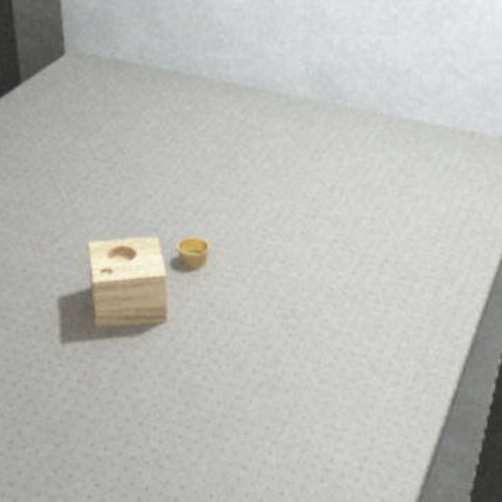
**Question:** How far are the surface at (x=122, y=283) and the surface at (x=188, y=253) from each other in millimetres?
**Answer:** 146

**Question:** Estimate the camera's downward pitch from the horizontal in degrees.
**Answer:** 34

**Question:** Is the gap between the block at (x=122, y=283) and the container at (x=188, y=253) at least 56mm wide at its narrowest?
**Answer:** No.

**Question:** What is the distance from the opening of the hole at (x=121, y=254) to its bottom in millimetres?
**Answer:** 11

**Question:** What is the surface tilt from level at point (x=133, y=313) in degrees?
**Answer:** 90

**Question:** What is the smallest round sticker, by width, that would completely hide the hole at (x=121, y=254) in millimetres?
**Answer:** 30

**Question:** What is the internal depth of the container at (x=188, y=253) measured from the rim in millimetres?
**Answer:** 15

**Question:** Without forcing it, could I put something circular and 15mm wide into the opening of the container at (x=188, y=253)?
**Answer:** Yes.

